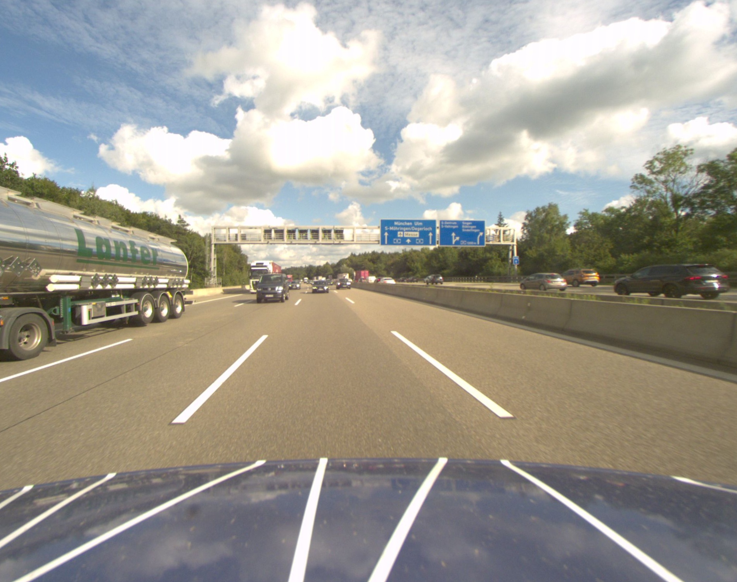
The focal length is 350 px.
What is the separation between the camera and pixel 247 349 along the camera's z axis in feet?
26.9

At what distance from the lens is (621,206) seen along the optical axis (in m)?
73.1

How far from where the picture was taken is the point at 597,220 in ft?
237

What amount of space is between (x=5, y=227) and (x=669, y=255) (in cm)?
5315

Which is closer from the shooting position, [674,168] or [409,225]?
[674,168]

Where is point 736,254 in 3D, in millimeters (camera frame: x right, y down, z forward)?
(30208, -3101, 33676)

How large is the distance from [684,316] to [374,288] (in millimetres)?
34750

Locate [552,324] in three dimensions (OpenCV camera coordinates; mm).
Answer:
(4832, 888, 10284)

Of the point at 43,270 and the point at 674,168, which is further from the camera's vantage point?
the point at 674,168

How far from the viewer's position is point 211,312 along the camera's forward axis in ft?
58.9

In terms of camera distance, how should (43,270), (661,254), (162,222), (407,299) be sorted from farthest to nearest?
(162,222)
(661,254)
(407,299)
(43,270)

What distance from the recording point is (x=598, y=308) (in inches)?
348

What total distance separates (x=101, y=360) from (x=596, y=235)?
2496 inches

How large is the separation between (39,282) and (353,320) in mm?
9444

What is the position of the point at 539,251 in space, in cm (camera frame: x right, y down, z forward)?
(2617, -622, 5925)

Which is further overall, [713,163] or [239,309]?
[713,163]

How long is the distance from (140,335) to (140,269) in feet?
8.26

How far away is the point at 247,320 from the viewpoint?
13.9 metres

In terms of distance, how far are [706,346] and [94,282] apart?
13268mm

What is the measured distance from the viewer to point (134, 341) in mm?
9354

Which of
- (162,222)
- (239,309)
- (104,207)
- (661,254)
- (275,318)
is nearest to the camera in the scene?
(275,318)

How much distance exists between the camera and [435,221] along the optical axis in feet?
187

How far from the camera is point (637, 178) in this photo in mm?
44855
